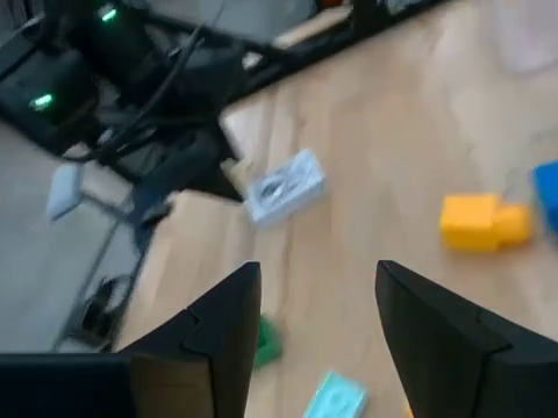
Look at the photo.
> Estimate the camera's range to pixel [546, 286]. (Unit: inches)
9.7 in
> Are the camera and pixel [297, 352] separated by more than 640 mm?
no
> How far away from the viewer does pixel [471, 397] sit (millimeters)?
60 mm
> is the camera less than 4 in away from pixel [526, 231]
no
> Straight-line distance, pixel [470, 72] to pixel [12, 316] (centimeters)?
292.4 cm
